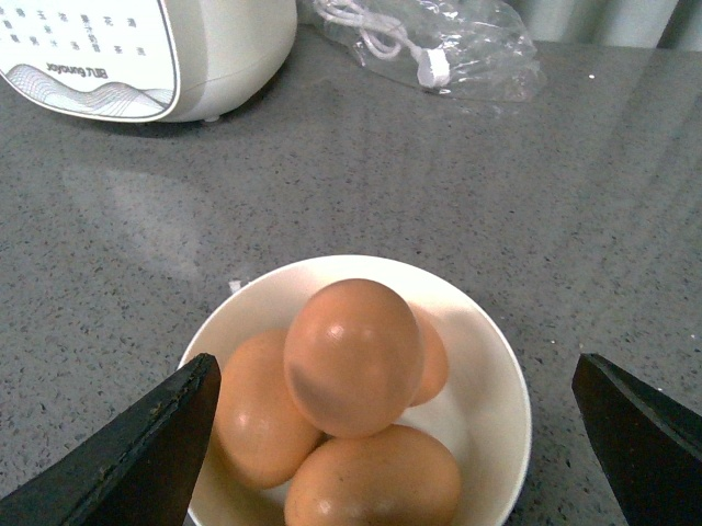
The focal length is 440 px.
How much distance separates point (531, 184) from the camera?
297 mm

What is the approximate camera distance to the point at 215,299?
227 millimetres

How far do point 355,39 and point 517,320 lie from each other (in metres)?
0.342

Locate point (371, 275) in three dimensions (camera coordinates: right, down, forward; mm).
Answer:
(8, 3, 178)

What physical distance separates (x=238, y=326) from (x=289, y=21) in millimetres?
304

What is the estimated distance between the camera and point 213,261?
246 mm

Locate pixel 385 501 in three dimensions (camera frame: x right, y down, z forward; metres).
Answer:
(0.009, 0.066, 0.123)

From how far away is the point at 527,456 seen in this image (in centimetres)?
12.5

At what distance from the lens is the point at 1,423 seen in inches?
7.20

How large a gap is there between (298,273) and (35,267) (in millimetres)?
170

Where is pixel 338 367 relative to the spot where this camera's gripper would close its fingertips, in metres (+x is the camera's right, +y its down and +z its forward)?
(-0.012, 0.004, 0.017)

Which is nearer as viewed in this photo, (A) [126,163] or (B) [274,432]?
(B) [274,432]

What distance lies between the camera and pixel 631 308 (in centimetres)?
22.5

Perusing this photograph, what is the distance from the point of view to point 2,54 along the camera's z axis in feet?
0.950

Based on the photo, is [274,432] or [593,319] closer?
[274,432]

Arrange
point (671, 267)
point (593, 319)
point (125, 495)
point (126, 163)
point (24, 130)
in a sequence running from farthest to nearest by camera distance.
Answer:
point (24, 130) > point (126, 163) > point (671, 267) > point (593, 319) > point (125, 495)

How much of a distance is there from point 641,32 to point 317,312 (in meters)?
0.546

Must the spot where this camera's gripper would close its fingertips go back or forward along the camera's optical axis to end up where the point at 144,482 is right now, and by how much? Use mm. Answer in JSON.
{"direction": "back", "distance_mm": 27}

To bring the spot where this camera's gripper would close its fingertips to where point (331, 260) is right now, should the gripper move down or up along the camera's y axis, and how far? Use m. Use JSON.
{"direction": "up", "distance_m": 0.026}

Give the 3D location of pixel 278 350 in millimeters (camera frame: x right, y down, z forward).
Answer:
(-26, 29, 156)

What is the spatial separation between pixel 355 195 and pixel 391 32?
22.5 centimetres

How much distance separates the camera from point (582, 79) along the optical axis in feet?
1.344

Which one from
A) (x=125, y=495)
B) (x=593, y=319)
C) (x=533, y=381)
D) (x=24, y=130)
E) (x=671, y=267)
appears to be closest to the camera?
(x=125, y=495)

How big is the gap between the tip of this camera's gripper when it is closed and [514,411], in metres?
0.064

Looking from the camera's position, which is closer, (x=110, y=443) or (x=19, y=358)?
(x=110, y=443)

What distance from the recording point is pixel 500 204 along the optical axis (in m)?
0.282

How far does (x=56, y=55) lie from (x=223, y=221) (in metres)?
0.157
